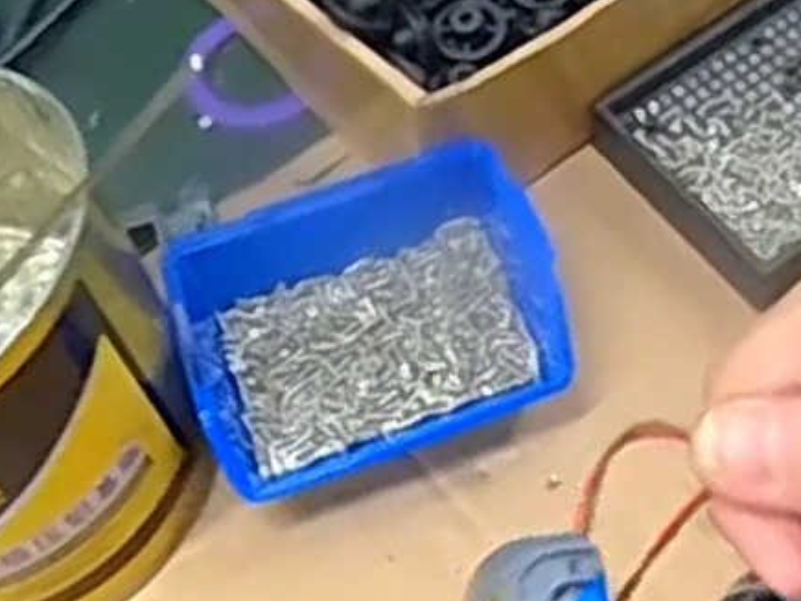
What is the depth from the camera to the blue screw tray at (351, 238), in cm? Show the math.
Edge pixels: (188, 385), (556, 251)
Real span across the line of sight ≈ 12.1 cm
Apparent span = sqrt((556 - 188)^2 + (385 - 251)^2) = 392 px
Focal length ≈ 1410 px
Distance = focal length * real span / apparent span = 1410 * 12.1 / 392 = 43.5 cm
